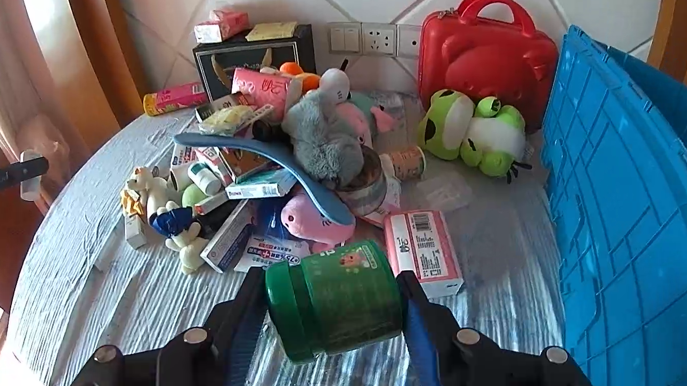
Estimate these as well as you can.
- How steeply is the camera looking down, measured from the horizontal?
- 47 deg
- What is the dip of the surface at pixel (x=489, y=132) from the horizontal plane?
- 32 deg
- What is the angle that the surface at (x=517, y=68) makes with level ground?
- 76 deg
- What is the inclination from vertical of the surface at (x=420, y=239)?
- 87 deg
